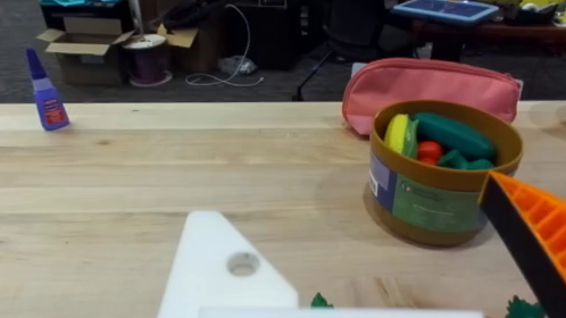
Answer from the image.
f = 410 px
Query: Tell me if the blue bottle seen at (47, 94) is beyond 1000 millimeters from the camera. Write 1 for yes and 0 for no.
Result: 0
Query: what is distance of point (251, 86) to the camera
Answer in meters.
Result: Around 2.895 meters.
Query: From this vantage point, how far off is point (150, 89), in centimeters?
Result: 289.6 centimeters, roughly.
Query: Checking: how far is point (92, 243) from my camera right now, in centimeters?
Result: I'd estimate 40.9 centimeters.
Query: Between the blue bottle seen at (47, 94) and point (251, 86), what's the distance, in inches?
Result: Roughly 92.8 inches.
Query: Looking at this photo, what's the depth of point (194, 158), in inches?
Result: Its depth is about 21.0 inches.
